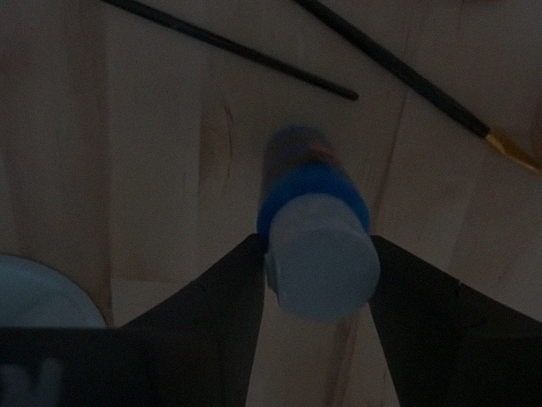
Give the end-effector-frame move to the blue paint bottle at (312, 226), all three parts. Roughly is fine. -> Move the gripper 0 centimetres left, 2 centimetres up and 2 centimetres back.
